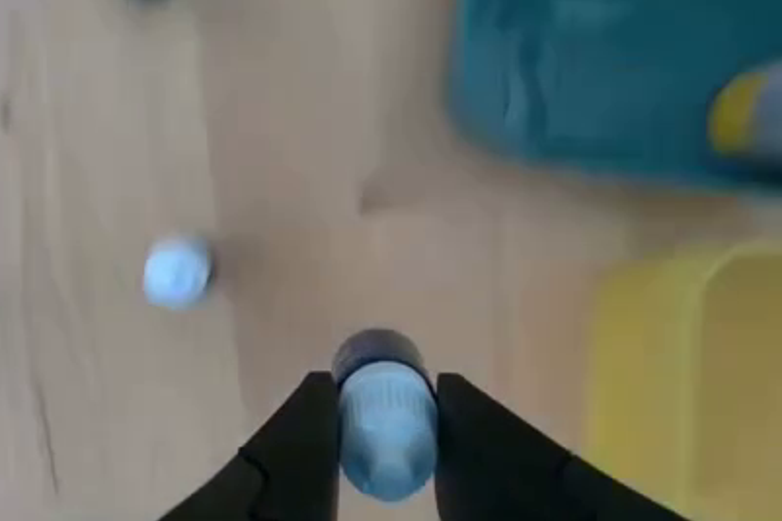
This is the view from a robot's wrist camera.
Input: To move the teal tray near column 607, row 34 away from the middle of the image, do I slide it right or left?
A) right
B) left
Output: A
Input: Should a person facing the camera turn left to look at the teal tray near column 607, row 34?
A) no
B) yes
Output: B
